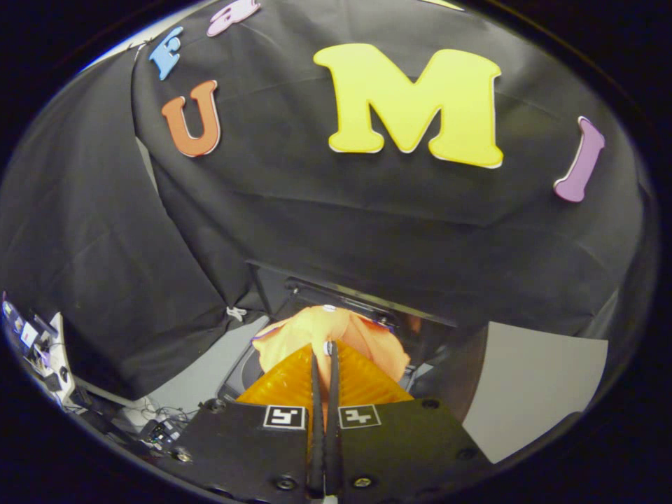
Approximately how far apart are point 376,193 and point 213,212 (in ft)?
2.108

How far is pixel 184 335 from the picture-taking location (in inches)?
41.78

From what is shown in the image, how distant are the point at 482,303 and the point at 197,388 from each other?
59.23 inches

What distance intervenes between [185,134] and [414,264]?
91.7cm

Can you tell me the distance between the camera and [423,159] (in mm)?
409

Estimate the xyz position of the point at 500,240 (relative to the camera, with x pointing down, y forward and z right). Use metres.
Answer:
(-0.035, 0.466, 0.423)

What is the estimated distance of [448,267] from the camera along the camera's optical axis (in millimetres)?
601

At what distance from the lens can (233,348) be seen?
1.150m

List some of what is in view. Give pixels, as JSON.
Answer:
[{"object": "open washing machine", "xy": [357, 294]}]

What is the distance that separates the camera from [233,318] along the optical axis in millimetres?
1269

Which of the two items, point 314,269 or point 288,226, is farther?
point 314,269

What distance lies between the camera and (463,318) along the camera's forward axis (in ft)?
2.424

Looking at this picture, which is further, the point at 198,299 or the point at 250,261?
the point at 198,299

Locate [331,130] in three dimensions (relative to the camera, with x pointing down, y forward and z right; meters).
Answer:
(-0.307, 0.430, -0.007)

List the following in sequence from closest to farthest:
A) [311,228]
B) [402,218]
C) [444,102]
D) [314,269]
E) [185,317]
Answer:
1. [444,102]
2. [402,218]
3. [311,228]
4. [314,269]
5. [185,317]

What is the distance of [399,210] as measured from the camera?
52.8 cm

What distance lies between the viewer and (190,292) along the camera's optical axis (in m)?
1.011

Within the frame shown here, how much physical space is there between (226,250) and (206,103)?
77.2 cm
